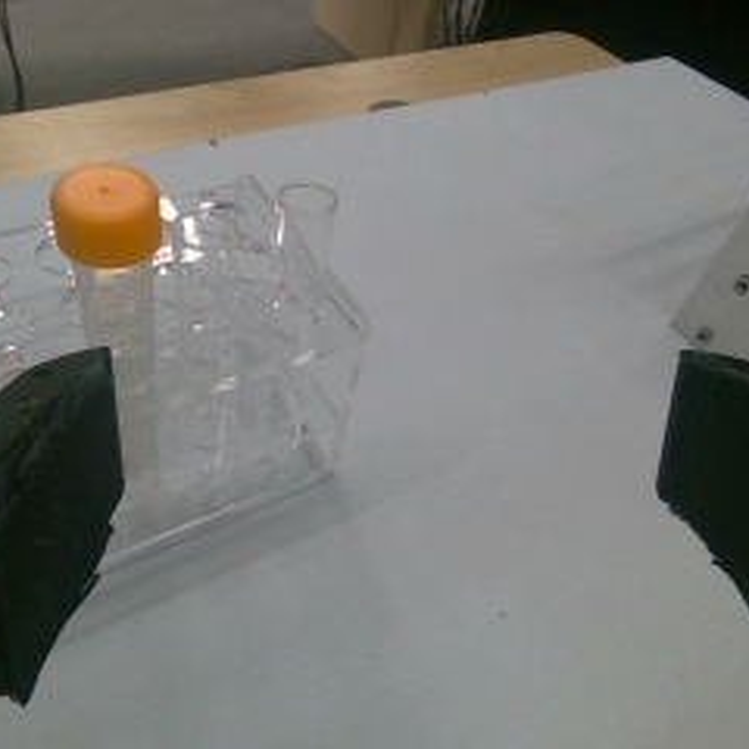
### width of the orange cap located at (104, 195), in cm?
1.9 centimetres

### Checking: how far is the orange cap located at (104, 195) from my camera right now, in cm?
13.0 centimetres

